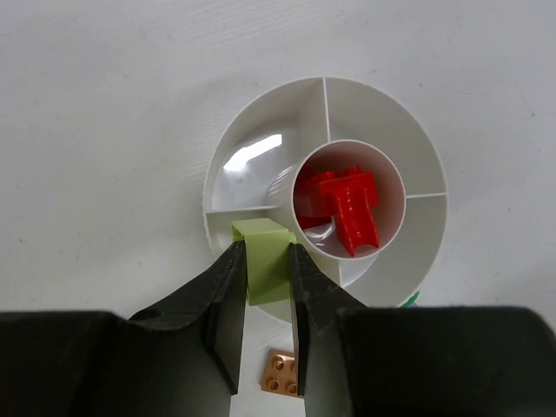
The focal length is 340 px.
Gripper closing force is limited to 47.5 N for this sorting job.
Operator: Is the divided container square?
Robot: No, it's round
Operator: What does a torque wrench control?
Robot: How tightly a fastener is turned
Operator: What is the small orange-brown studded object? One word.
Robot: Brick
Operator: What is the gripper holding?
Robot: A yellow-green block
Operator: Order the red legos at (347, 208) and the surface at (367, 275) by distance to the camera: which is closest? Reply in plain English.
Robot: The nearer to the camera, of the red legos at (347, 208) and the surface at (367, 275), is the red legos at (347, 208).
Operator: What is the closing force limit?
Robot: 47.5 N
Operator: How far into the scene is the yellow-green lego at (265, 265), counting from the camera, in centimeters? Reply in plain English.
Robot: Seen from the camera, the yellow-green lego at (265, 265) lies at a depth of 14.2 cm.
